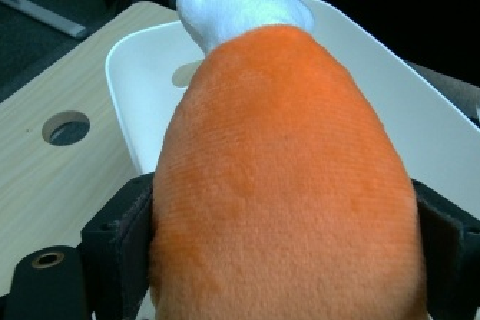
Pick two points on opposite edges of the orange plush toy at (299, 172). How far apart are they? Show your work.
Real size ≈ 6.0 cm
Edges: (156, 172), (404, 172)
Size in pixels = 404 - 156 = 248 px
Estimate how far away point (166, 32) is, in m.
0.23
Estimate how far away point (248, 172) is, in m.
0.06
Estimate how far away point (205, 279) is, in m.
0.06
